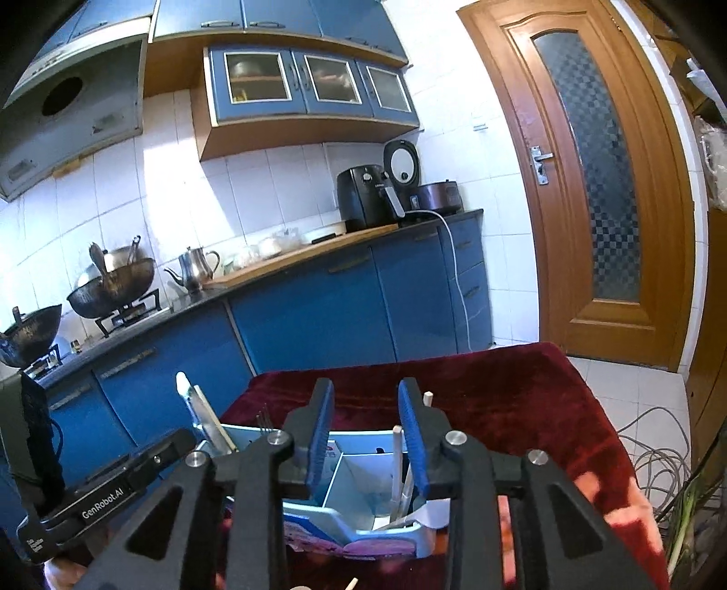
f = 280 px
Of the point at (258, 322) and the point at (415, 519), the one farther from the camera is the point at (258, 322).
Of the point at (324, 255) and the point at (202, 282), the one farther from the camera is the point at (202, 282).
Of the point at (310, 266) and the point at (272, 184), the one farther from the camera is the point at (272, 184).
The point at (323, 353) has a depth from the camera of 779 mm.
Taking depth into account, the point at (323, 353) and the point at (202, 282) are 528 mm apart.
